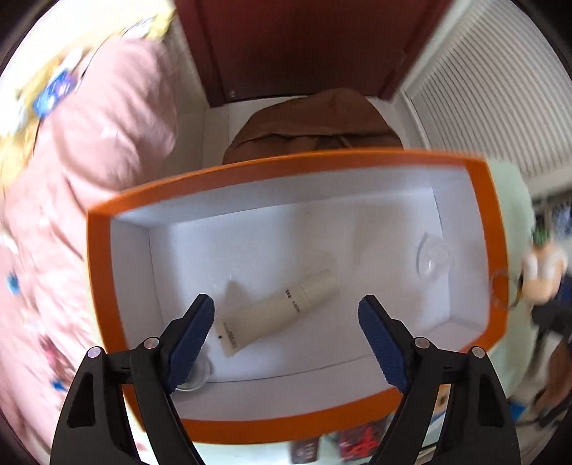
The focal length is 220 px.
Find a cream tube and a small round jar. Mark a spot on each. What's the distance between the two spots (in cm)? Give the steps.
Cream tube: pixel (282, 308), depth: about 13.8 cm
Small round jar: pixel (195, 376), depth: about 12.3 cm
Gap across the image: about 8.0 cm
Depth gap = 13.8 - 12.3 = 1.5 cm
Straight-line distance = sqrt(gap across the image^2 + depth gap^2) = sqrt(8.0^2 + 1.5^2) = 8.1 cm
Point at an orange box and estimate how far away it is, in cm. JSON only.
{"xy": [107, 272], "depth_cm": 9.0}
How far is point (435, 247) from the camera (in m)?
0.151
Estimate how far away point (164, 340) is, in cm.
7.0
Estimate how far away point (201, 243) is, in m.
0.145
